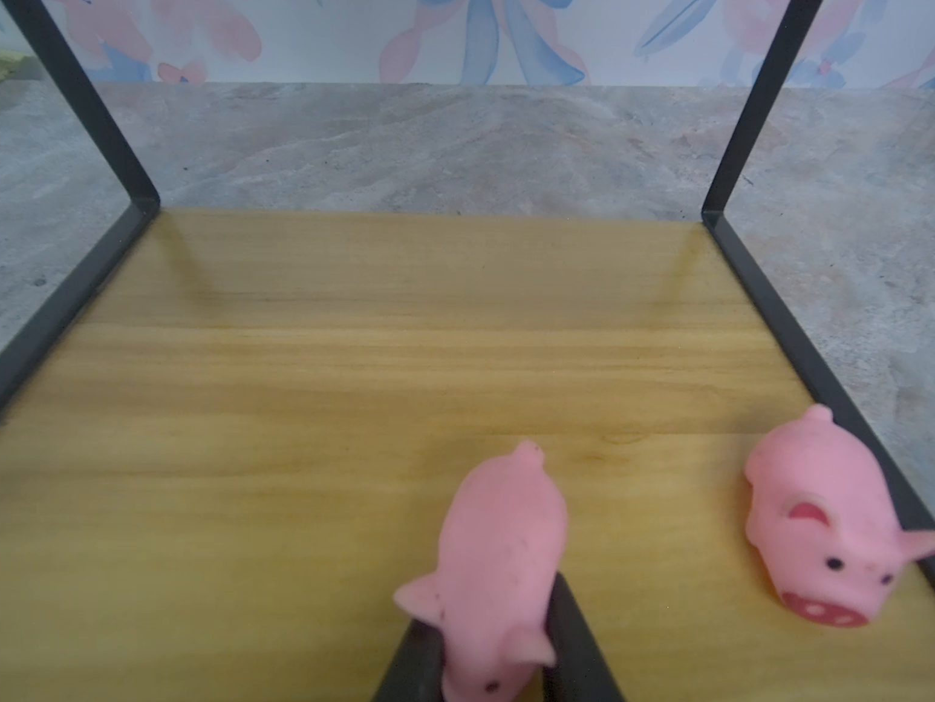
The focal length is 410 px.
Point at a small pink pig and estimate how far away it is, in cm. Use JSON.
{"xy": [837, 548], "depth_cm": 9.3}
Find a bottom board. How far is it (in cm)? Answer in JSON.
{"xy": [179, 531], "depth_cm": 10.9}
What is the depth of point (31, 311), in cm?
16.8
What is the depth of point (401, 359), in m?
0.149
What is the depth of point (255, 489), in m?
0.117
